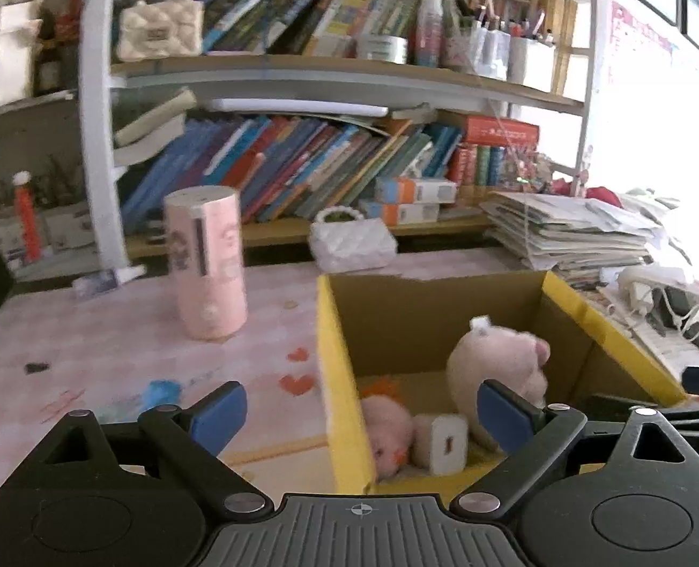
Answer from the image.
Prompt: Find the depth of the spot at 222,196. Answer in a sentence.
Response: From the lens, the spot at 222,196 is about 40.2 cm away.

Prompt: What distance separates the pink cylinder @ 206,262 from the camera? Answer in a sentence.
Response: Relative to the camera, the pink cylinder @ 206,262 sits at a depth of 40.4 cm.

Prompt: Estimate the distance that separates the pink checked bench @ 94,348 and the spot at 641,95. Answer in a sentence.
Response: The distance separating the pink checked bench @ 94,348 and the spot at 641,95 is roughly 179.8 cm.

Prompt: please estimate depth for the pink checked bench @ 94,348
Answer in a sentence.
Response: In camera coordinates, the pink checked bench @ 94,348 has a depth of 41.3 cm.

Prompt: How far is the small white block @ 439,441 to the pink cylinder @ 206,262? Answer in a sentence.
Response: The estimated distance from the pink cylinder @ 206,262 to the small white block @ 439,441 is 28.9 cm.

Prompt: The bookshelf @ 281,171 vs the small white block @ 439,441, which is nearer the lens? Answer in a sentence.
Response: From the camera's viewpoint, the closer of the bookshelf @ 281,171 and the small white block @ 439,441 is the small white block.

